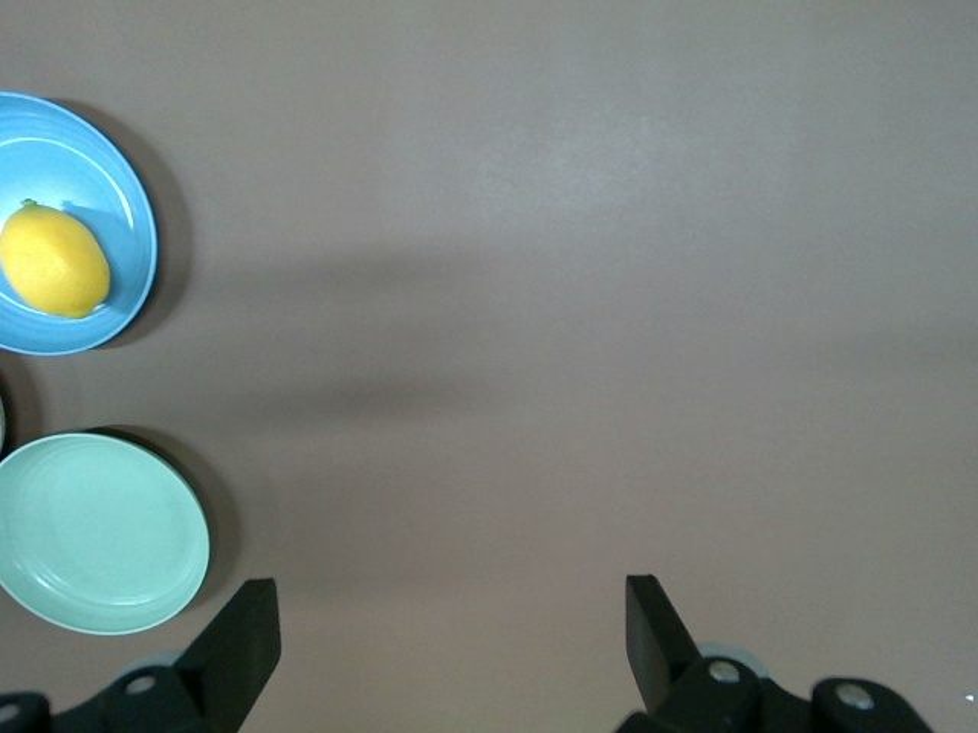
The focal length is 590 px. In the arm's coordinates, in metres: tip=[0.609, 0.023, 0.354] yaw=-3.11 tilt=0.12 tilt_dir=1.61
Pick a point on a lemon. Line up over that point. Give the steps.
Lemon: at (52, 260)
Where the gripper would land: (475, 340)
Error right in the image ~ -0.303 m
Error up in the image ~ 0.076 m
Image right, in the arm's axes = (cos(yaw), sin(yaw)) = (cos(-3.11), sin(-3.11)) = (-1.000, -0.032)
Image up, in the arm's axes = (-sin(yaw), cos(yaw)) = (0.032, -1.000)
Move = error right * image right + error up * image up = -0.303 * (-1.000, -0.032) + 0.076 * (0.032, -1.000) = (0.305, -0.066) m
Target = tip + move = (0.609, 0.023) + (0.305, -0.066) = (0.914, -0.043) m
Distance to move = sqrt(0.305**2 + (-0.066)**2) = 0.312 m
Lined up already (within 0.02 m)? 0.312 >= 0.02, so no
